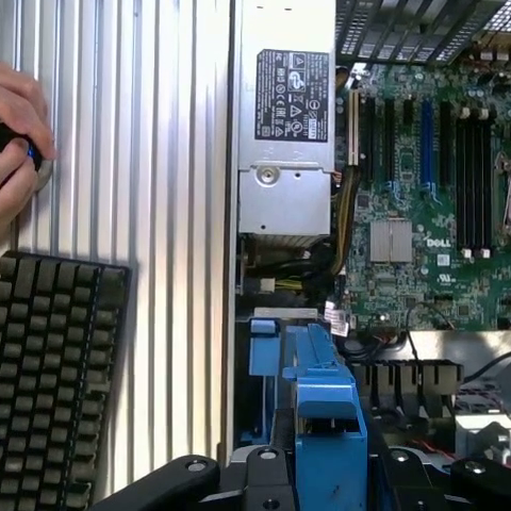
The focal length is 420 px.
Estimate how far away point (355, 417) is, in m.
0.110
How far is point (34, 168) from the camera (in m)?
0.394
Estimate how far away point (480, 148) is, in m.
0.445
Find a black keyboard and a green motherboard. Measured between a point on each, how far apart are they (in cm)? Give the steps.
Black keyboard: at (36, 423), depth ≈ 39.1 cm
Green motherboard: at (480, 210), depth ≈ 44.1 cm
Offset in the image plane ≈ 48.7 cm
Depth offset = 44.1 - 39.1 = 5.0 cm
Straight-line distance = √(offset in the image plane² + depth offset²) = √(48.7² + 5.0²) = 49.0 cm
